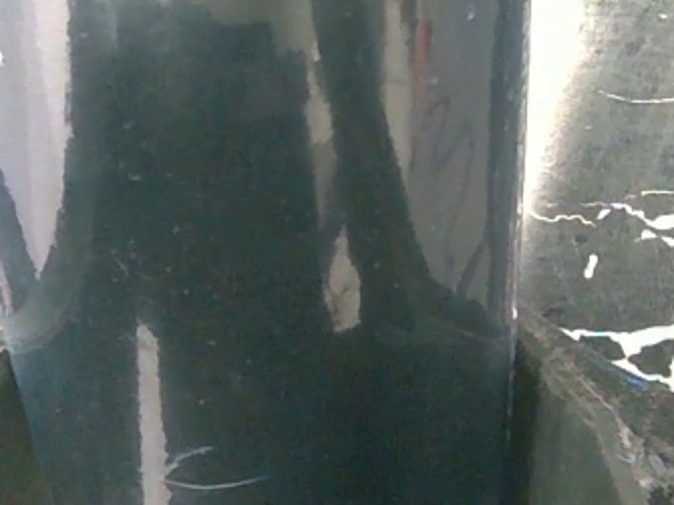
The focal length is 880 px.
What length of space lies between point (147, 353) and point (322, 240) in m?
0.021

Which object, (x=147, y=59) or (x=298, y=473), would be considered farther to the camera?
(x=298, y=473)

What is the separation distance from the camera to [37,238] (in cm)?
8.1

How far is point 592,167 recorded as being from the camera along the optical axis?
0.890 ft

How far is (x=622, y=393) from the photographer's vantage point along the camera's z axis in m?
0.100

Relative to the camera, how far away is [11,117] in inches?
2.98

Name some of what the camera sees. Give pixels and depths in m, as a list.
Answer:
- glossy tube (238,115): 0.072 m

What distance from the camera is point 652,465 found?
0.085 metres

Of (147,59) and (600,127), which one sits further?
(600,127)

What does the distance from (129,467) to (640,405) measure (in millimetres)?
55

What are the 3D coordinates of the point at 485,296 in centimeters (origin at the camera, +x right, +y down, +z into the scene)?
(1.6, 0.5, 9.4)

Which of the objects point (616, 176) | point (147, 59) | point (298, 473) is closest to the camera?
point (147, 59)

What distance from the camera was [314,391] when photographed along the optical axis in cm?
8.5

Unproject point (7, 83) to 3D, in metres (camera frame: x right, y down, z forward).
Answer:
(-0.029, -0.015, 0.074)

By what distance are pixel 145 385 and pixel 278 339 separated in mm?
15

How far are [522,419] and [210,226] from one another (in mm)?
65

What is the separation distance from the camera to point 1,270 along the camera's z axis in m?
0.090

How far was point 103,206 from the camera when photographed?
3.01 inches
